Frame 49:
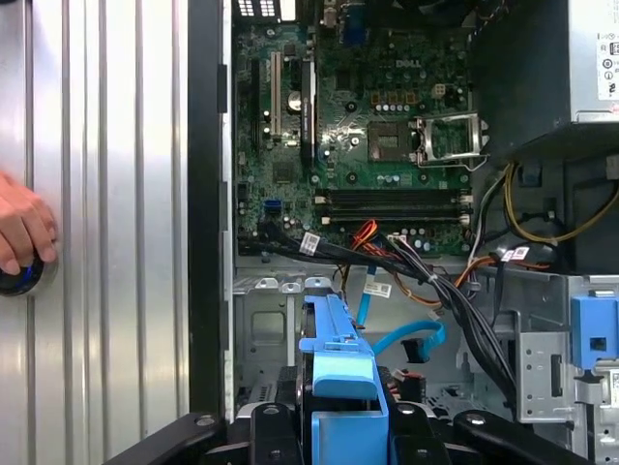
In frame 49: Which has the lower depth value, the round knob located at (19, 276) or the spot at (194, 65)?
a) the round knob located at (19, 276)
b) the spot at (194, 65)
b
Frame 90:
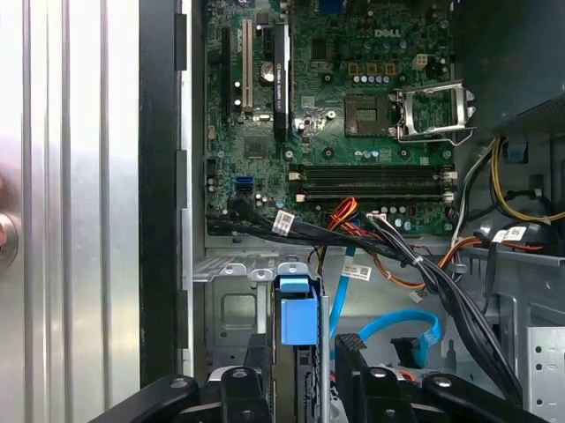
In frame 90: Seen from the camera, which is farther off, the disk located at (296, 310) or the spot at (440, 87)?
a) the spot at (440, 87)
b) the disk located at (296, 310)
a
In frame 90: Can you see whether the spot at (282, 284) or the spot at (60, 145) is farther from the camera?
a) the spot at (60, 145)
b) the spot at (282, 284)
a
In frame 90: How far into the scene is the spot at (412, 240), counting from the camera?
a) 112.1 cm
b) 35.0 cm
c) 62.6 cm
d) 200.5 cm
b
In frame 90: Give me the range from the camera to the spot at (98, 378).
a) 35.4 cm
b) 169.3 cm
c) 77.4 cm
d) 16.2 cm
a
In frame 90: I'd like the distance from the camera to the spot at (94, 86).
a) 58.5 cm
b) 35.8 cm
b
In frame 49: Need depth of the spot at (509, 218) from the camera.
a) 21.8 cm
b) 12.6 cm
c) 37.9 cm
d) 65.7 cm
c
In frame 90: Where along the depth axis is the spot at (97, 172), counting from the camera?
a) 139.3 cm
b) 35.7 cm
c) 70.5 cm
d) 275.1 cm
b
